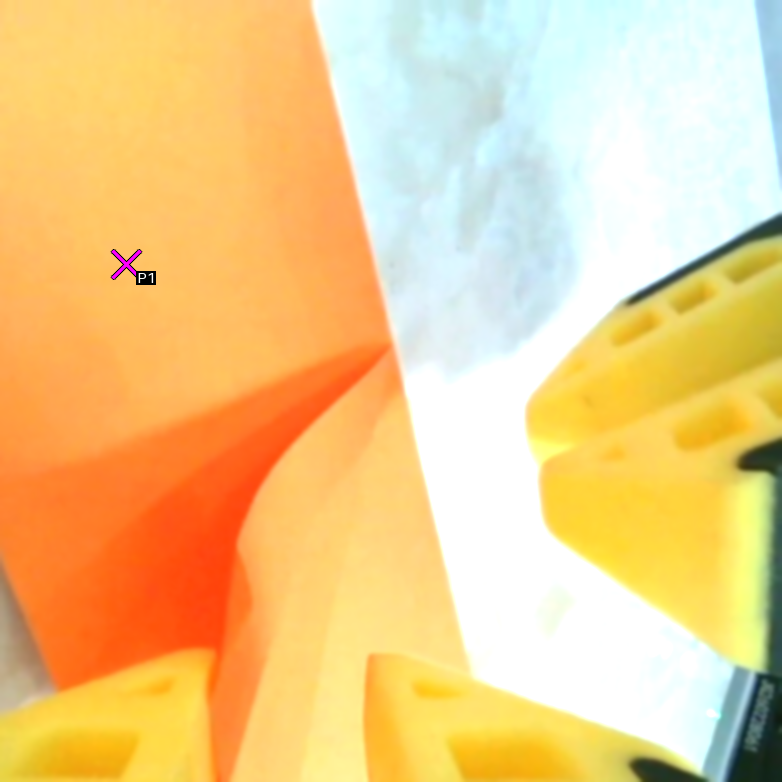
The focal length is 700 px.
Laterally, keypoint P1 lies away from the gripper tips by 0.03 m to the left.
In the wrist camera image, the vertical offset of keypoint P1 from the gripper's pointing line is 0.05 m up.
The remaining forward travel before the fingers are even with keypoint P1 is 0.04 m.
